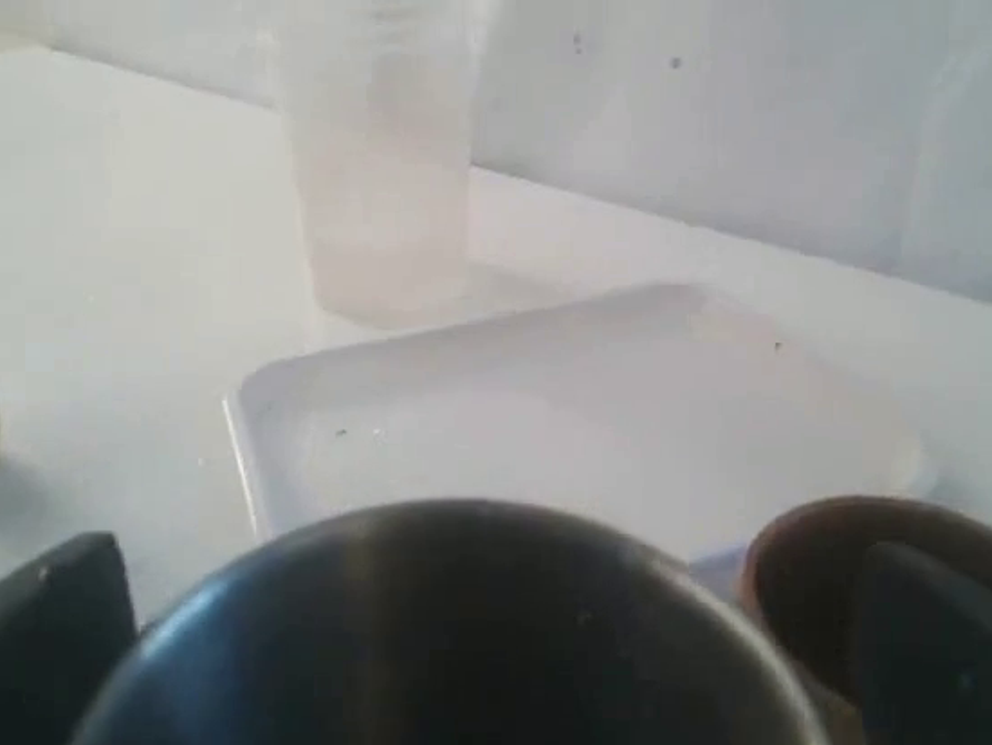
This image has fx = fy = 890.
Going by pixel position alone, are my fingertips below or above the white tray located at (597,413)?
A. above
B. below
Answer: B
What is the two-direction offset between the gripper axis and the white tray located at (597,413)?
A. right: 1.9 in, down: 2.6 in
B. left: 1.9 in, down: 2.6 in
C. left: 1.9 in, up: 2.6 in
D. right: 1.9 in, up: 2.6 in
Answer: A
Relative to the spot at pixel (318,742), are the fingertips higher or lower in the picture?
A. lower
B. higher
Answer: B
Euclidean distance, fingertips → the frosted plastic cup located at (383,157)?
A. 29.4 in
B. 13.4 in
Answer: B
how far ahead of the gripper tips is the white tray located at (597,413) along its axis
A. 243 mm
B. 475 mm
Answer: A
